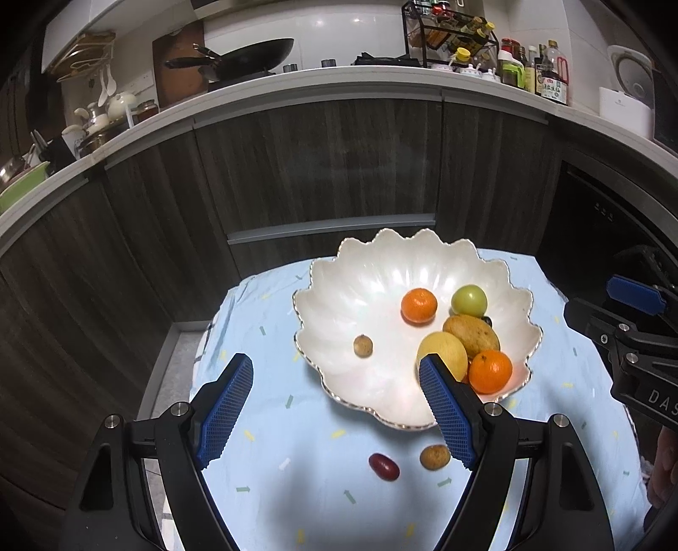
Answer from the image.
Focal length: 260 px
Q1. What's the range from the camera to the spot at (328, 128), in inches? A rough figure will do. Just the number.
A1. 20

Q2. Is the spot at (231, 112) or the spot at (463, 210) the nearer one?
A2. spot at (231, 112)

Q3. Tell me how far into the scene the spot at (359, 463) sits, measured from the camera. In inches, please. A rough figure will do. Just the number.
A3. 8

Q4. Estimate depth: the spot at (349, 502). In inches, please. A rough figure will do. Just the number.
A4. 7

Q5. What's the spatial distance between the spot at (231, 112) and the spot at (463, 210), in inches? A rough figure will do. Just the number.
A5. 26

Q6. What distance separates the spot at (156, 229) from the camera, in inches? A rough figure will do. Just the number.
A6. 25

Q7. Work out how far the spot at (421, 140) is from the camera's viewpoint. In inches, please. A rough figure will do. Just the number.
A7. 20

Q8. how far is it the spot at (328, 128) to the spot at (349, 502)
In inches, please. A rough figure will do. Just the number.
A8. 25

